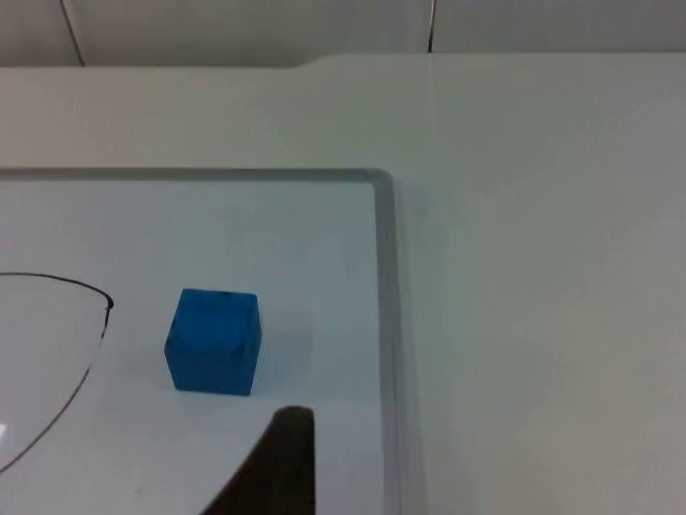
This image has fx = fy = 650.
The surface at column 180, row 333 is 5.2 cm above the table.
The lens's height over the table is 38.5 cm.
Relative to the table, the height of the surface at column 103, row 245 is 0.0 cm.
